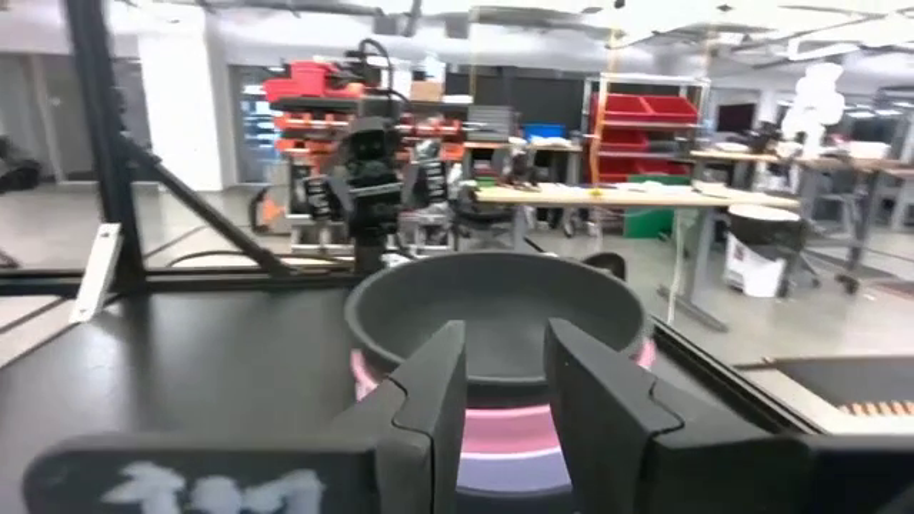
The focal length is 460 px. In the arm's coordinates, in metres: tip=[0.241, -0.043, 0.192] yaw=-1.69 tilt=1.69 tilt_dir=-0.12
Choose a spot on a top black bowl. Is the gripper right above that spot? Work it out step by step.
Top black bowl: pixel (500, 290)
Spot straight below the gripper: below the picture
Offset right in the picture ≈ 0.017 m
Offset up in the picture ≈ 0.178 m
Picture right, in the arm's axes = (cos(yaw), sin(yaw)) = (cos(-1.69), sin(-1.69)) = (-0.119, -0.993)
Picture up, in the arm's axes = (-sin(yaw), cos(yaw)) = (0.993, -0.119)
Move = offset right · picture right + offset up · picture up = 0.017 · (-0.119, -0.993) + 0.178 · (0.993, -0.119) = (0.175, -0.038) m
Target = tip + move = (0.241, -0.043) + (0.175, -0.038) = (0.416, -0.081) m
Distance to move = √(0.175² + (-0.038)²) = 0.179 m
Lined up (within 0.02 m)? 0.179 ≥ 0.02, so no
